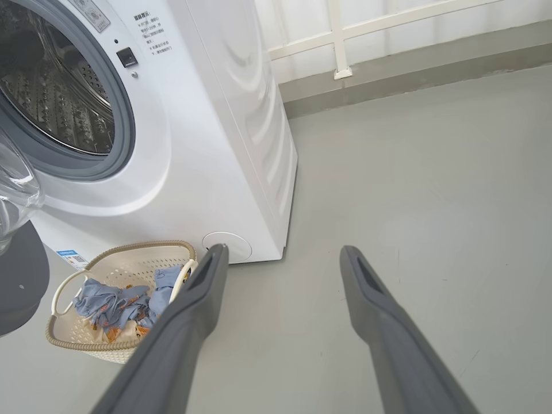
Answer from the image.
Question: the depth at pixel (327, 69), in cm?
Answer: Roughly 115.5 cm

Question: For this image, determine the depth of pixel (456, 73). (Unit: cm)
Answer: Roughly 95.4 cm

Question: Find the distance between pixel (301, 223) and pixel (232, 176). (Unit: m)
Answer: Roughly 0.282 m

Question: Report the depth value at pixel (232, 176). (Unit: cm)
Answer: Roughly 46.2 cm

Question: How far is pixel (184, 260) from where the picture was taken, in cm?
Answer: Roughly 59.4 cm

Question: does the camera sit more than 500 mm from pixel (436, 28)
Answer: Yes

